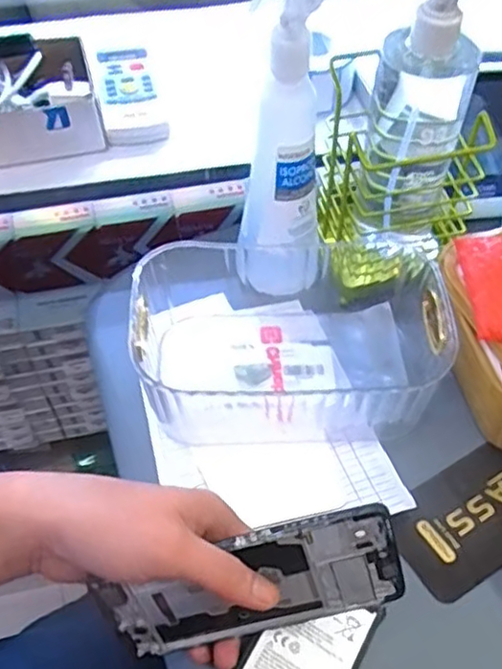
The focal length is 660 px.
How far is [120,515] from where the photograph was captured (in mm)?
313

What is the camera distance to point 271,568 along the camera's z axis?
13.44 inches

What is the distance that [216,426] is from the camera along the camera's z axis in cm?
47.4

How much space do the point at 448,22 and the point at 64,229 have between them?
0.58m

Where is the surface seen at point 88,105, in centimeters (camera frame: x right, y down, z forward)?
(-12.8, -17.9, 55.9)

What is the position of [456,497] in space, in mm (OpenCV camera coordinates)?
(141, 112, 441)

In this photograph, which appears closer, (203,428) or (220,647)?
(220,647)

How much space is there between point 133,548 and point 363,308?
12.12 inches

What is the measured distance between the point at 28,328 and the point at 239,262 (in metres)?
0.36

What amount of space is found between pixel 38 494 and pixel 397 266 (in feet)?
1.08

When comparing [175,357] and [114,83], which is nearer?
[175,357]

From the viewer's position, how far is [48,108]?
544 millimetres

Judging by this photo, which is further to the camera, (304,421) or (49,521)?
(304,421)

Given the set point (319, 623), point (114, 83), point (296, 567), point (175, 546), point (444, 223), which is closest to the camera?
point (175, 546)

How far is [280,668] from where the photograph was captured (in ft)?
1.17

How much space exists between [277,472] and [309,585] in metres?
0.12

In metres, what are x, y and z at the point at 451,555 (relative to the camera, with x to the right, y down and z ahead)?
(0.131, 0.144, 0.414)

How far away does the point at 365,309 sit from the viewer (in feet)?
1.76

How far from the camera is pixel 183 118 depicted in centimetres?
59.7

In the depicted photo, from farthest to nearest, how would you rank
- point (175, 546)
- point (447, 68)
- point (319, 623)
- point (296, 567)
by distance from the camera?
point (447, 68)
point (319, 623)
point (296, 567)
point (175, 546)

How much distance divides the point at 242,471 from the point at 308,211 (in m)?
0.20

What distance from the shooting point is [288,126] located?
1.519 ft

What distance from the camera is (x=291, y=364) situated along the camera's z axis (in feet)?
1.67
